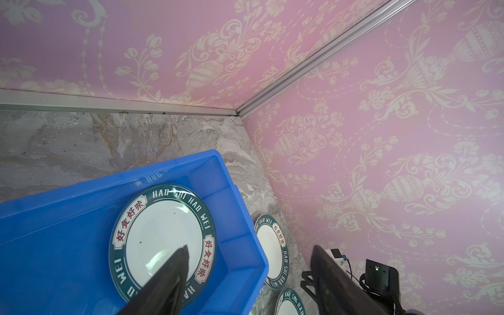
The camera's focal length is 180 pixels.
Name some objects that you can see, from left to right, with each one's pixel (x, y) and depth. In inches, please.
- blue plastic bin: [54, 244], 7.9 in
- white plate: [161, 220], 11.6 in
- white plate: [271, 238], 21.8 in

